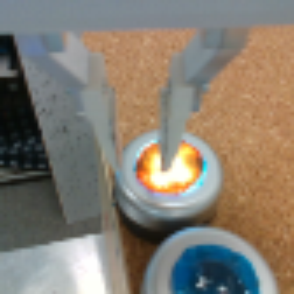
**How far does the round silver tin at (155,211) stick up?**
0.039 m

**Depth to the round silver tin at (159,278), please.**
0.178 m

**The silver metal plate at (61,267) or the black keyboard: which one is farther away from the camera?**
the black keyboard

